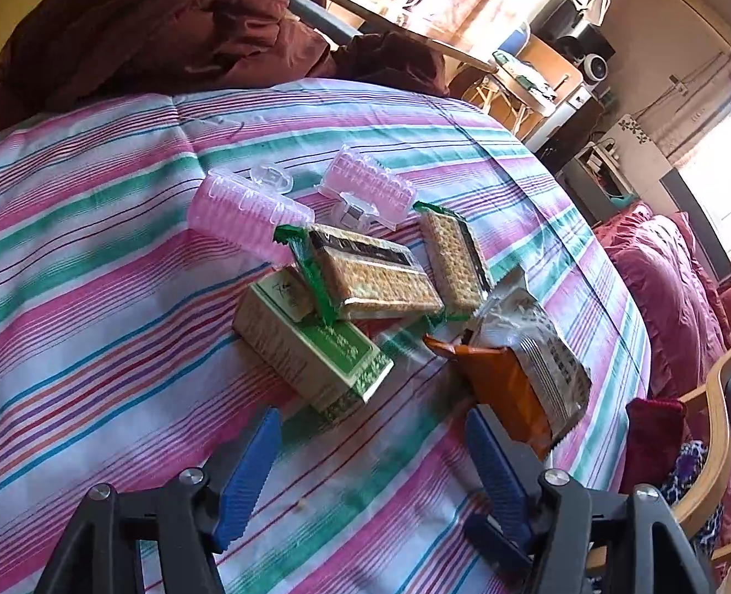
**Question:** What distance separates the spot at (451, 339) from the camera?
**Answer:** It's roughly 21.6 cm from the lens.

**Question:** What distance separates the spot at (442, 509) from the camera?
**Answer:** It's roughly 15.1 cm from the lens.

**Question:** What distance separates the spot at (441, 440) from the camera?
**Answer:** It's roughly 17.2 cm from the lens.

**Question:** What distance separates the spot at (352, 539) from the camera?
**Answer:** It's roughly 12.8 cm from the lens.

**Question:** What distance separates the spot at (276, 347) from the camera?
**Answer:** It's roughly 14.6 cm from the lens.

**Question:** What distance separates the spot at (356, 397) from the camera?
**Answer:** It's roughly 13.6 cm from the lens.

